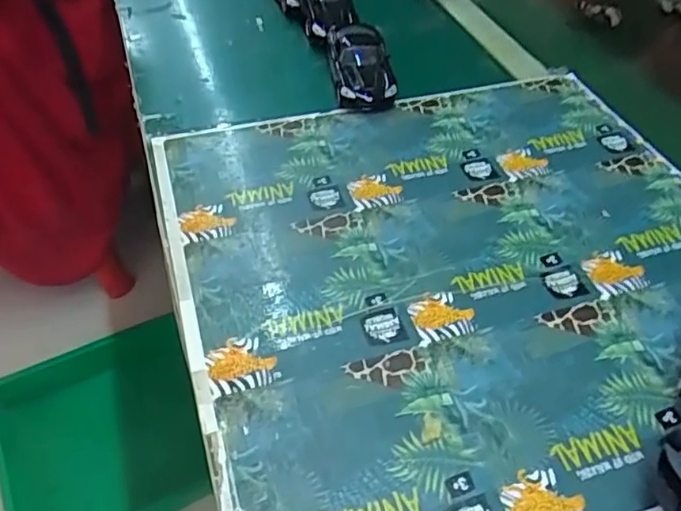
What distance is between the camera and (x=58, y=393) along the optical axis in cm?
117.1

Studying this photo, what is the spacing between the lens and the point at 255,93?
0.726 meters

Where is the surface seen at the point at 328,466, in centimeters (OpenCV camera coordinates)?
(-0.7, 12.3, 35.0)

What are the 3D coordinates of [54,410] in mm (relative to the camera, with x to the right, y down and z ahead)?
(-547, 295, 1149)

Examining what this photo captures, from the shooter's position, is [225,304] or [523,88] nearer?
[225,304]

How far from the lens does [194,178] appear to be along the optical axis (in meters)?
0.522

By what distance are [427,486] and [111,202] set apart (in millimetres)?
1052

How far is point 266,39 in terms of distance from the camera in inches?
28.24

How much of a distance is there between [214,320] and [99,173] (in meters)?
0.870

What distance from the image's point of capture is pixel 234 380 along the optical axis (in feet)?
1.274

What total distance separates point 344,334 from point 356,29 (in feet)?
1.234

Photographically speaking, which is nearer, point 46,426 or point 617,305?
point 617,305

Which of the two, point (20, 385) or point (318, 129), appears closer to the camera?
point (318, 129)

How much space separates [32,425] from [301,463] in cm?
96.9

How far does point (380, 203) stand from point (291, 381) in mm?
181

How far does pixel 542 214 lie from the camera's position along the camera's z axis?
50.3cm

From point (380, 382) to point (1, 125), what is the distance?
99.1cm

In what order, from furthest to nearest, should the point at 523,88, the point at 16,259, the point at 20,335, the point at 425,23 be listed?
the point at 20,335 → the point at 16,259 → the point at 425,23 → the point at 523,88

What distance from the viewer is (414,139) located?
0.563 meters

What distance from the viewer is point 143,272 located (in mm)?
1352

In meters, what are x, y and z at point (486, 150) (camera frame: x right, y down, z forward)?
(0.135, -0.097, 0.558)

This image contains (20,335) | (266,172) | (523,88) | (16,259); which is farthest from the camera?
(20,335)

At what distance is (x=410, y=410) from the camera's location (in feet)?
1.237
